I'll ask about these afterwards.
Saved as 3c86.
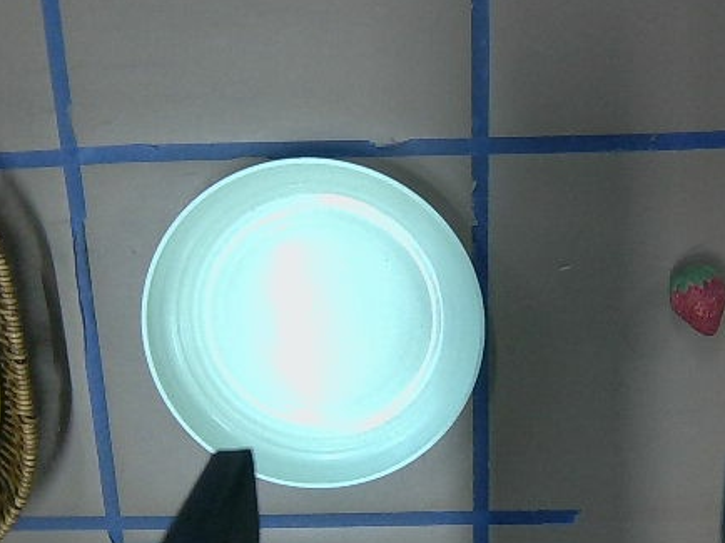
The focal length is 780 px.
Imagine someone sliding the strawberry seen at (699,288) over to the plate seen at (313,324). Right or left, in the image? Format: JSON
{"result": "left"}
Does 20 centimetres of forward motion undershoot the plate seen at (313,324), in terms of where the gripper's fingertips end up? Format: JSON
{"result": true}
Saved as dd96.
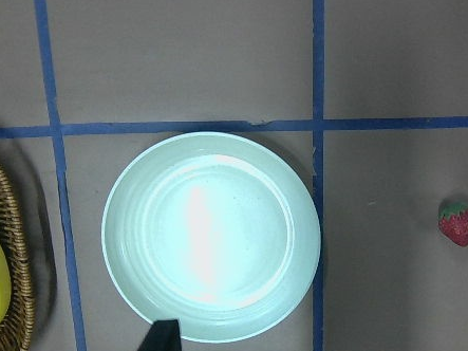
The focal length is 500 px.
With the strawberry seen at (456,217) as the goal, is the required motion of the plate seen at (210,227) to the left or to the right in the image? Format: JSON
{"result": "right"}
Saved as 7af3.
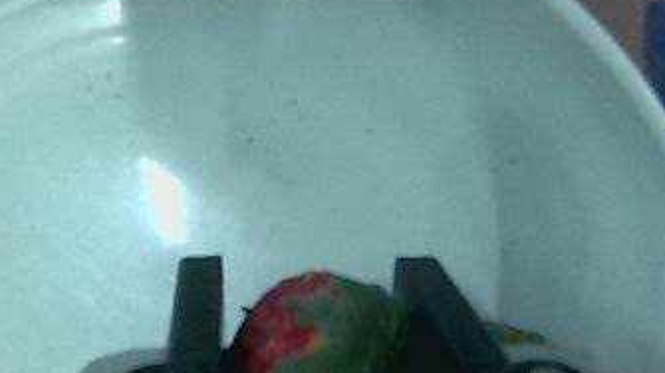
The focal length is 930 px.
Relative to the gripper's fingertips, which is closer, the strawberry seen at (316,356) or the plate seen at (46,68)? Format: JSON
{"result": "strawberry"}
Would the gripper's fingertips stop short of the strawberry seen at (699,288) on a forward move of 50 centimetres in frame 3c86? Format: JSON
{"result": false}
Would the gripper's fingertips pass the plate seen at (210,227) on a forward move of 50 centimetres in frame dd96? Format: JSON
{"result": true}
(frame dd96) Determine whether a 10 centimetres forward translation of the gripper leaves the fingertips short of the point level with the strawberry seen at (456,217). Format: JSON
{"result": true}
